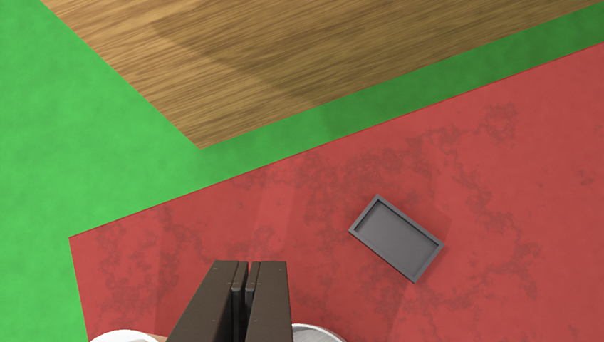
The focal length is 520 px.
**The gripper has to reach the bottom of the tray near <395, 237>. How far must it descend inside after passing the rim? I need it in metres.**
0.008 metres

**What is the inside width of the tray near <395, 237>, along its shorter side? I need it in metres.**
0.033 metres

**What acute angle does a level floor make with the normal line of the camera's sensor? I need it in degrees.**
73°

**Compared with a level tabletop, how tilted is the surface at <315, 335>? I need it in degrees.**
0°

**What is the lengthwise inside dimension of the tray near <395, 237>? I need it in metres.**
0.061 metres

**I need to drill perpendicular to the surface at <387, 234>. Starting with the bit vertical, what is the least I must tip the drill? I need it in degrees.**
0°

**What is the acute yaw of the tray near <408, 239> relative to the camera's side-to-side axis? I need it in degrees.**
40°

